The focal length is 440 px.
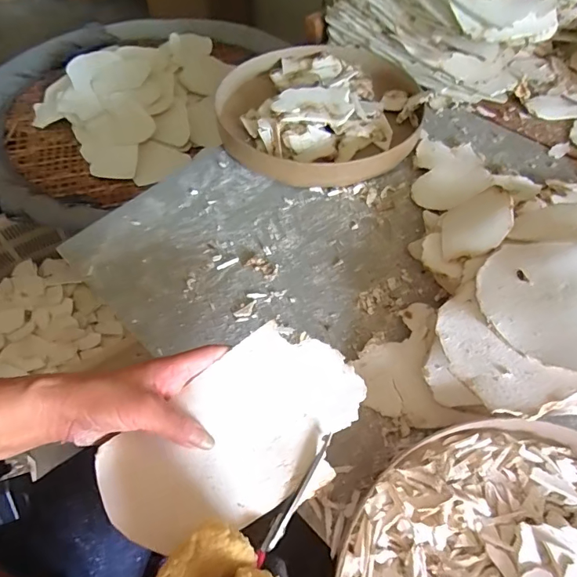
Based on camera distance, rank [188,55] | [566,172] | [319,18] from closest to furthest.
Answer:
[566,172]
[319,18]
[188,55]

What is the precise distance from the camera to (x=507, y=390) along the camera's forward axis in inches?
14.60

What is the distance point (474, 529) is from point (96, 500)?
1.073ft

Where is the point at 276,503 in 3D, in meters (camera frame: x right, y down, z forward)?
(-0.009, 0.156, 0.320)

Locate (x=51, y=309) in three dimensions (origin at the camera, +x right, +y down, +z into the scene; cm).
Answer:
(-50.6, 4.4, 94.0)

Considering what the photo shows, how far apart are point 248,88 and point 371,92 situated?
19.7cm

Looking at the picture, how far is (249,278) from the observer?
1.686 feet

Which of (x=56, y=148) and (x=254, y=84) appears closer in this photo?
(x=254, y=84)

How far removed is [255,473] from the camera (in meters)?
0.329

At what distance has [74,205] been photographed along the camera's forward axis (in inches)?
38.07

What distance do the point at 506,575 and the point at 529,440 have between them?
0.113 meters

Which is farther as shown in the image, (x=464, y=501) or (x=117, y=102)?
(x=117, y=102)

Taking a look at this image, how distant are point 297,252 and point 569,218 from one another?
29.5 centimetres

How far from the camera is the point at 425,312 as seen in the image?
46.6 cm

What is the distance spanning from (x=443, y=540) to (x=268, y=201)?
414mm

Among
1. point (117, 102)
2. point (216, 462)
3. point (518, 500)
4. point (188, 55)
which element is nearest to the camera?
point (216, 462)

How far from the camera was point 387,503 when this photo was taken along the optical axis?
0.363 m

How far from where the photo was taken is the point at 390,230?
0.546 m

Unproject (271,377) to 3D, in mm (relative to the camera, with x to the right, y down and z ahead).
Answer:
(-14, 74, 366)

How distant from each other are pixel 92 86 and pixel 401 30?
2.535ft

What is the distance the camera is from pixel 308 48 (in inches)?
28.22

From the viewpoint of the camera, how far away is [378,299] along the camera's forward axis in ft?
1.606

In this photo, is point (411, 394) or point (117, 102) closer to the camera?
point (411, 394)
